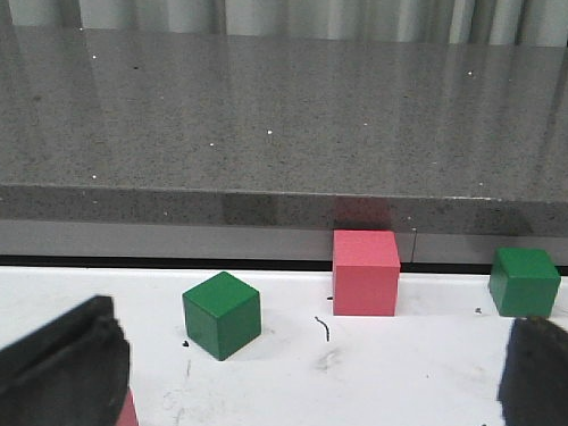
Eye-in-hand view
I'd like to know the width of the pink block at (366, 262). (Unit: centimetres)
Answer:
5.9
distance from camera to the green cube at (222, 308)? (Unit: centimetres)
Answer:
46.0
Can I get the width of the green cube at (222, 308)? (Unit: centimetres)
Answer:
7.4
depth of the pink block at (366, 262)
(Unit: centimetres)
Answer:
50.2
